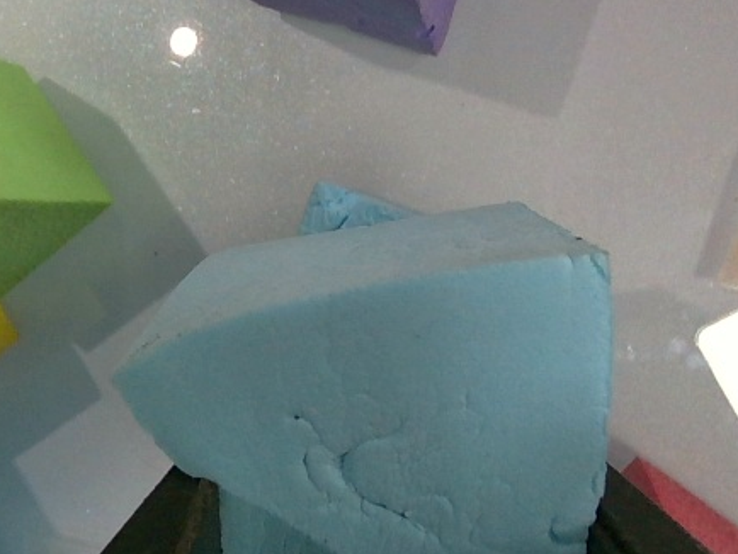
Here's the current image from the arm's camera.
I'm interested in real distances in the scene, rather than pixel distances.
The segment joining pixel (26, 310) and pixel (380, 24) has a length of 16 cm.
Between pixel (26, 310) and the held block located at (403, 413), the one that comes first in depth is the held block located at (403, 413).
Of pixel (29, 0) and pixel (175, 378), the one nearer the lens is pixel (175, 378).
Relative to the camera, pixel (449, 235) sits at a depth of 9 cm.
